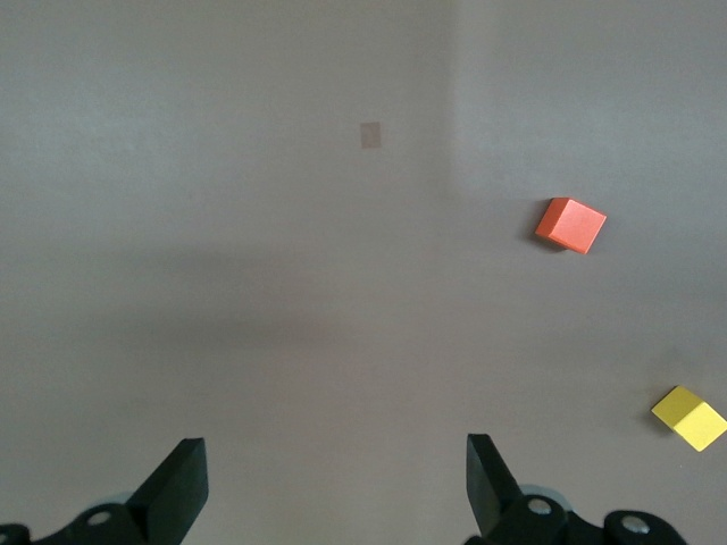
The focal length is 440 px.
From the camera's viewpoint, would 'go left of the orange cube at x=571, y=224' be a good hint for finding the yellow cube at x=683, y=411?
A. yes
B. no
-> B.
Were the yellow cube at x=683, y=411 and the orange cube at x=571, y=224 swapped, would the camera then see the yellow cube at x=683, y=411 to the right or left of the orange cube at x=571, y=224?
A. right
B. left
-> B.
